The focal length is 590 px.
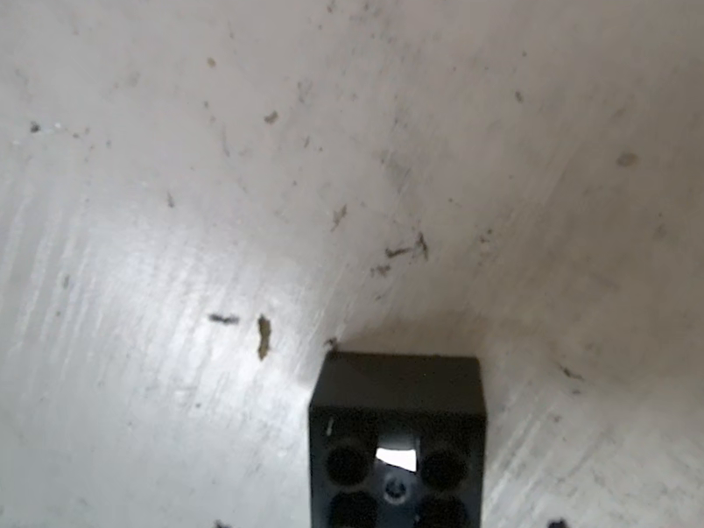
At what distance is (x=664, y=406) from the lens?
120 millimetres

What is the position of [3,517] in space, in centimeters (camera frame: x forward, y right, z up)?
(14.4, -7.9, -5.4)

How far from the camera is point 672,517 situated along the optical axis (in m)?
0.13

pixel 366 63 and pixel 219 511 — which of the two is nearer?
pixel 366 63

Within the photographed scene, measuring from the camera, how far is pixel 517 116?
106 mm

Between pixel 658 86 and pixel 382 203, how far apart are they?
0.179ft

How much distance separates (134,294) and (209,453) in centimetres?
3.7

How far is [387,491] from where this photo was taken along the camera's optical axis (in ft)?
0.35

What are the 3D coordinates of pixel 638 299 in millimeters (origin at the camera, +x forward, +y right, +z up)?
(114, 58, -7)

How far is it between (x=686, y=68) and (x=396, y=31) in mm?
53

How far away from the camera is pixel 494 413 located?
0.409 feet

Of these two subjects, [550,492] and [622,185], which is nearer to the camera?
[622,185]

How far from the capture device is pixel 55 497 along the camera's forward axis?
0.14 m

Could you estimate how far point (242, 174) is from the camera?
114 mm

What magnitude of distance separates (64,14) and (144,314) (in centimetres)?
5.5

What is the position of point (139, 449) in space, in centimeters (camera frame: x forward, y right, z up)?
(13.5, -4.6, -3.8)

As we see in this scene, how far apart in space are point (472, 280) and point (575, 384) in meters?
0.03

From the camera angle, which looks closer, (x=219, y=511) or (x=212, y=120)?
(x=212, y=120)

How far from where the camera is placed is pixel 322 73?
0.11 m

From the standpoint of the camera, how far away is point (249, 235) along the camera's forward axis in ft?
0.39
